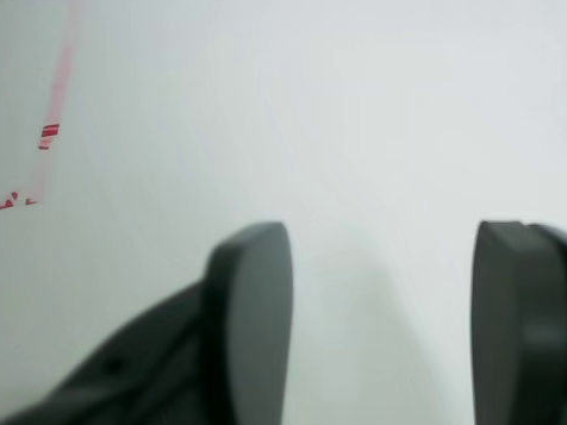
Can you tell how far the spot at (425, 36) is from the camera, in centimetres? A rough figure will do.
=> 26
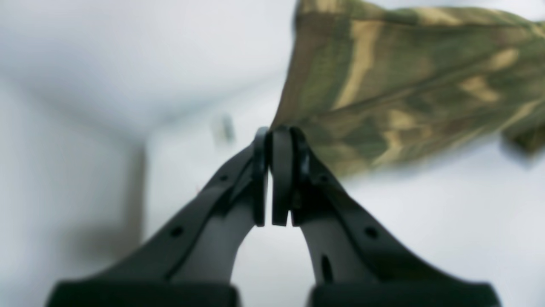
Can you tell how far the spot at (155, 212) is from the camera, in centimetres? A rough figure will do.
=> 51
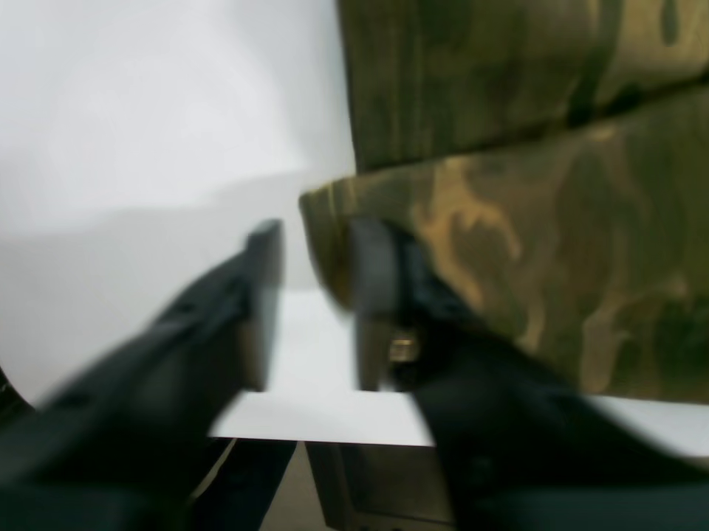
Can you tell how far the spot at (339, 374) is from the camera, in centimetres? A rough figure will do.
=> 19
